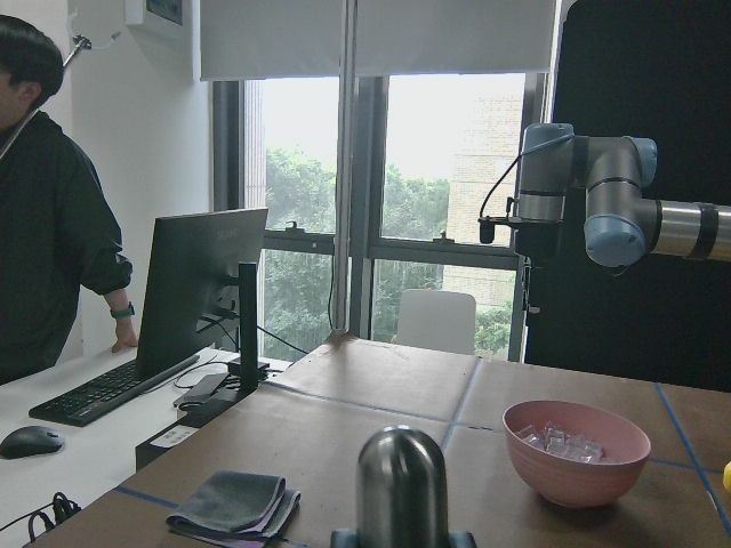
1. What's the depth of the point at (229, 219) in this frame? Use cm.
Approximately 122 cm.
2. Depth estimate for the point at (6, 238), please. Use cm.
Approximately 130 cm.
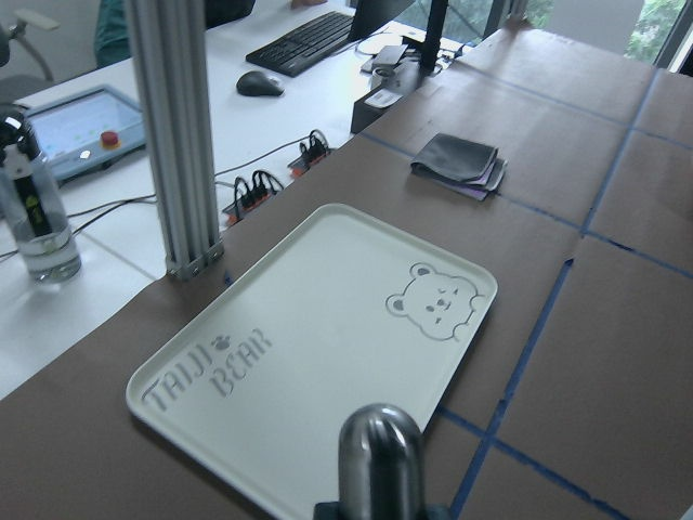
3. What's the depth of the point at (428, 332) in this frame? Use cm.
Approximately 58 cm.
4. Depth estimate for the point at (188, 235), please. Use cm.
Approximately 57 cm.
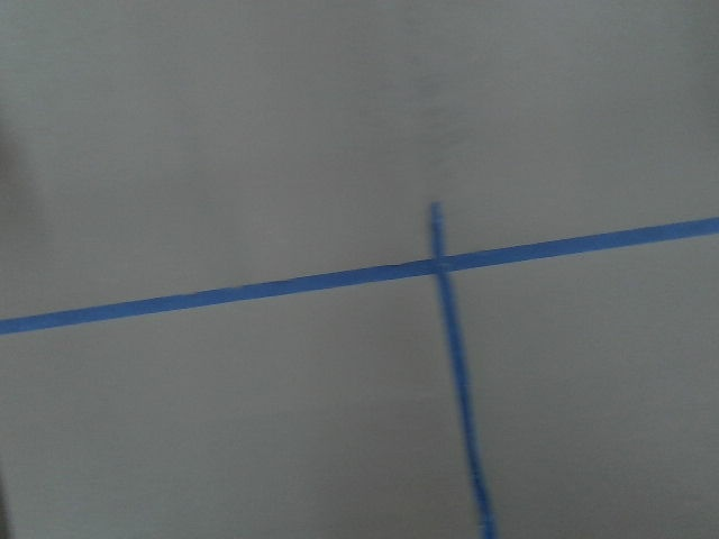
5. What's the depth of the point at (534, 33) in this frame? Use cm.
Approximately 32 cm.
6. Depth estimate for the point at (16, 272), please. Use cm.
Approximately 35 cm.
